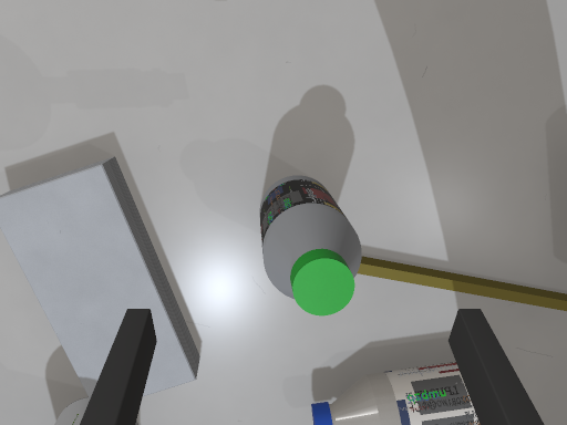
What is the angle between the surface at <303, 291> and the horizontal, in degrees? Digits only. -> 0
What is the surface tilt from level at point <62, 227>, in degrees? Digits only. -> 0
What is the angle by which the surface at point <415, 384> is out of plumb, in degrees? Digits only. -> 15
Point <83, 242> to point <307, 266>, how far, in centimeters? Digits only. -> 17.1
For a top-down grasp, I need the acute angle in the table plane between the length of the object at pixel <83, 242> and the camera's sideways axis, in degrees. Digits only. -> 73
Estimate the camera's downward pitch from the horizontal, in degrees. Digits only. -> 73
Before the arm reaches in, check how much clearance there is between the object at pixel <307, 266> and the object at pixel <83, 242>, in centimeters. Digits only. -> 8.1
